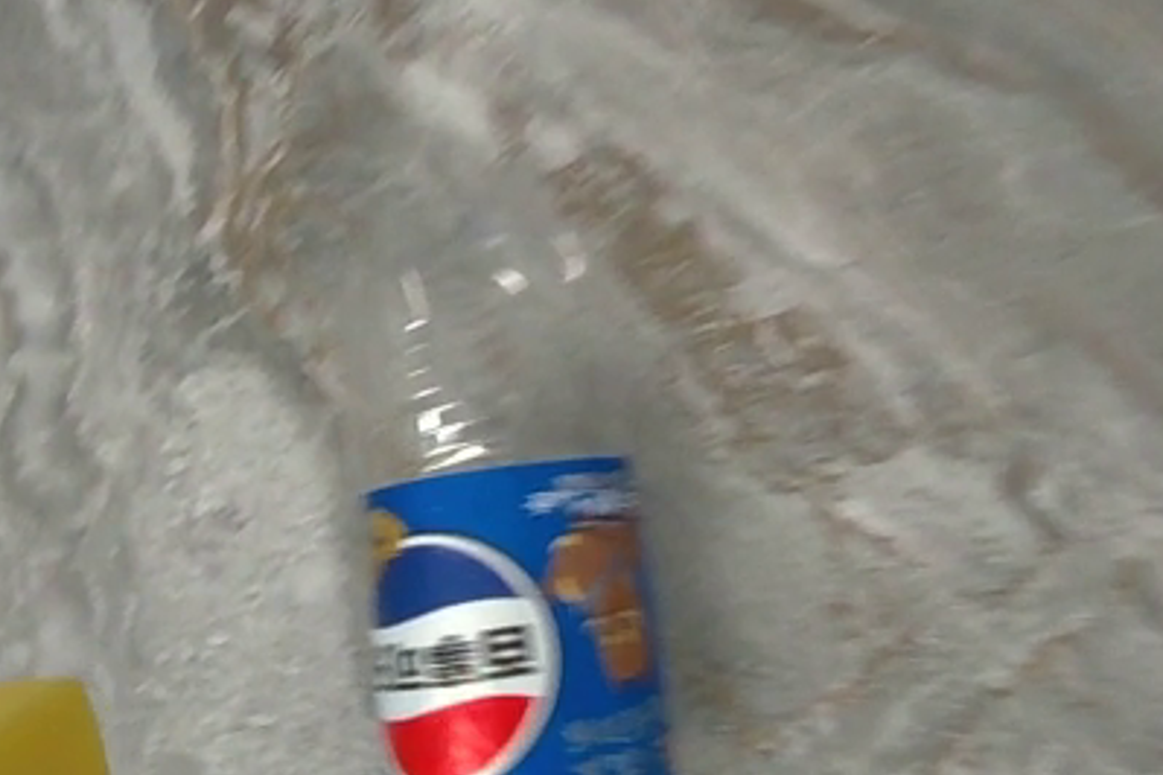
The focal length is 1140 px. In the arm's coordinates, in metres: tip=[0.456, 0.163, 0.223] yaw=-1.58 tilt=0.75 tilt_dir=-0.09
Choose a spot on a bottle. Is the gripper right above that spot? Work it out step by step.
Bottle: at (514, 642)
Where the gripper would land: (599, 680)
Gap right in the picture ≈ -0.017 m
Gap up in the picture ≈ 0.008 m
Picture right, in the arm's axes = (cos(yaw), sin(yaw)) = (cos(-1.58), sin(-1.58)) = (-0.009, -1.000)
Picture up, in the arm's axes = (-sin(yaw), cos(yaw)) = (1.000, -0.009)
Move = gap right × picture right + gap up × picture up = -0.017 × (-0.009, -1.000) + 0.008 × (1.000, -0.009) = (0.008, 0.017) m
Target = tip + move = (0.456, 0.163) + (0.008, 0.017) = (0.464, 0.180) m
Length of the move = √(0.008² + 0.017²) = 0.019 m
Lined up (within 0.02 m)? 0.019 < 0.02, so yes
